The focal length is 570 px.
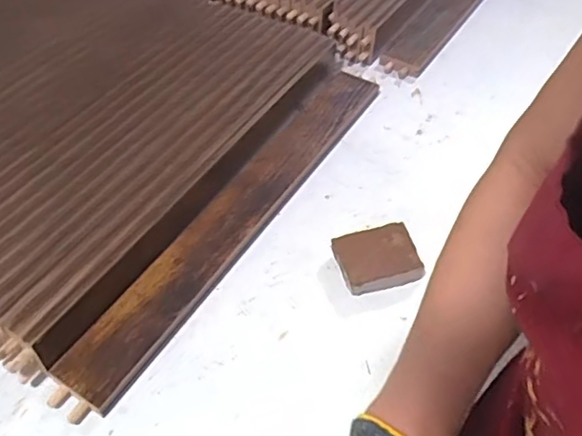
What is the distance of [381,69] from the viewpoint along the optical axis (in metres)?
0.709

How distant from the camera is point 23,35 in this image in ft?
2.120

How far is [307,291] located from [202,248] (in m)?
0.100

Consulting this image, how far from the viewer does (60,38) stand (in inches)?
25.55

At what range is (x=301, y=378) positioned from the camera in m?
0.451

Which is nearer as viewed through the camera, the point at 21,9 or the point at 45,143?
the point at 45,143

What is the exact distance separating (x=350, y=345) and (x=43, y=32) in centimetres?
50.2

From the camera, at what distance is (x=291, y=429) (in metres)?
0.426

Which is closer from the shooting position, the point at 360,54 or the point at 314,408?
the point at 314,408

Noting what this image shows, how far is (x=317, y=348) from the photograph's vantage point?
1.530 ft

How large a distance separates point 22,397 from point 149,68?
350 mm

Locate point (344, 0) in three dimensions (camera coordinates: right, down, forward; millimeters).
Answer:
(68, -279, 722)

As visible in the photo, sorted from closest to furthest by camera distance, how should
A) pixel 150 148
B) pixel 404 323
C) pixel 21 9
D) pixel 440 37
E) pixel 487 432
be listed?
pixel 487 432 < pixel 404 323 < pixel 150 148 < pixel 21 9 < pixel 440 37

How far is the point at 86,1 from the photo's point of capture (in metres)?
0.696

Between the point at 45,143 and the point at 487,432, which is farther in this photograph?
the point at 45,143

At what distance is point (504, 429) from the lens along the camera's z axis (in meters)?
0.389

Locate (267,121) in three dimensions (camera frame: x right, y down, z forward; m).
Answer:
(-0.024, -0.099, 0.580)

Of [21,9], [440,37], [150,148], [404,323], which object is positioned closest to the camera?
[404,323]

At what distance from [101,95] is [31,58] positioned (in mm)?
112

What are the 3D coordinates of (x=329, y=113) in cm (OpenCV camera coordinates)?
(4.2, -11.6, 62.8)

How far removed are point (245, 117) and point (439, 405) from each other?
33.5 cm

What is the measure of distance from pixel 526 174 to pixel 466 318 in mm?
94

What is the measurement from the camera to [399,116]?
0.653 metres
